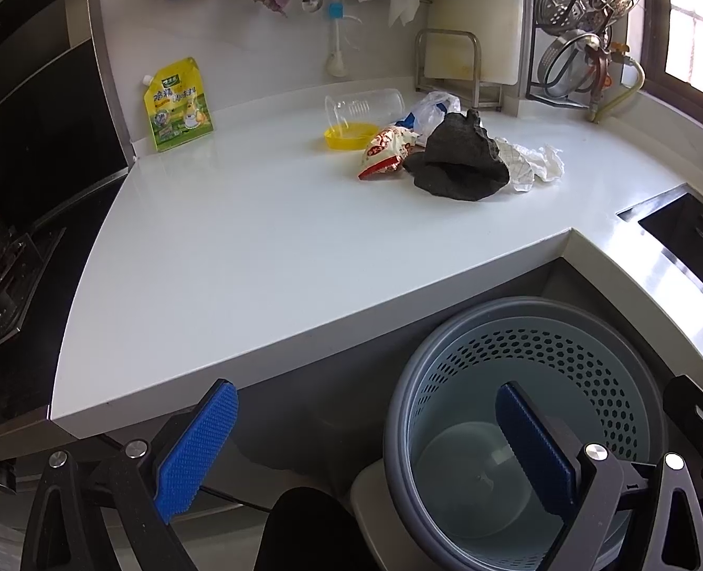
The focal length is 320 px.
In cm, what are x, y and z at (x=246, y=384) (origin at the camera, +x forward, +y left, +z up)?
(20.6, 7.3, -6.7)

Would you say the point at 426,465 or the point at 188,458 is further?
the point at 426,465

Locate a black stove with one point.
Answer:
(10,298)

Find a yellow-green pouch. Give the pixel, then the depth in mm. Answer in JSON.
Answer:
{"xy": [178, 106], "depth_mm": 502}

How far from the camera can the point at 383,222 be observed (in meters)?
0.273

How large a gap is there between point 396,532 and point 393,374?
255mm

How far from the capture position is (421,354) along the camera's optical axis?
0.252 m

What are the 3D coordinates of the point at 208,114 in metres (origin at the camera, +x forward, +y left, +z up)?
(0.539, 0.294, 0.346)

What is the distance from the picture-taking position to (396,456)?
199 millimetres

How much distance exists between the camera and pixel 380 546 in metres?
0.331

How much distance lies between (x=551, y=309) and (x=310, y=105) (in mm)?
618

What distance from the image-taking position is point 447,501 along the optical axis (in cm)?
36.5

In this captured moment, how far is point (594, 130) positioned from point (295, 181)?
0.690 meters

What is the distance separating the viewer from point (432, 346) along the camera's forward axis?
0.255 m

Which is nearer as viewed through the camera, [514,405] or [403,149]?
[514,405]

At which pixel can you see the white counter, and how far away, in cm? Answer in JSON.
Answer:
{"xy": [262, 267], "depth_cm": 24.2}

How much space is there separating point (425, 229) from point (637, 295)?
0.678ft

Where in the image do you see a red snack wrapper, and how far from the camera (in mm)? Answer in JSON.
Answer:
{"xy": [385, 150], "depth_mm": 310}

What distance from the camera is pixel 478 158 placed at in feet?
0.874

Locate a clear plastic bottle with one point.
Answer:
(367, 104)

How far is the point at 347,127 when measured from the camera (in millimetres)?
391

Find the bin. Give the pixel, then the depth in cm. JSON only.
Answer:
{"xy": [470, 474], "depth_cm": 38.4}

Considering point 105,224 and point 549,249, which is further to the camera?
point 105,224
